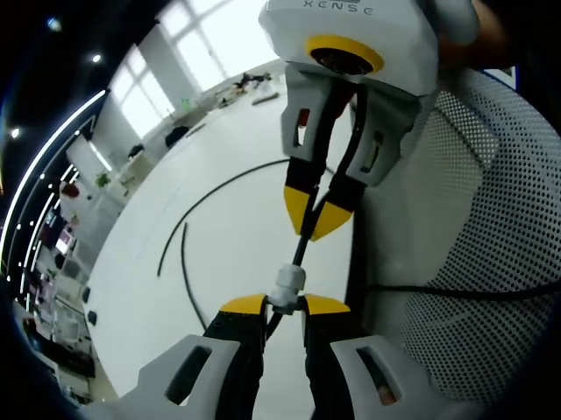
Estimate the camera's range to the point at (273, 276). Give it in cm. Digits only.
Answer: 25.6
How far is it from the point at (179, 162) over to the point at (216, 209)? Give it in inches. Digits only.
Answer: 22.2
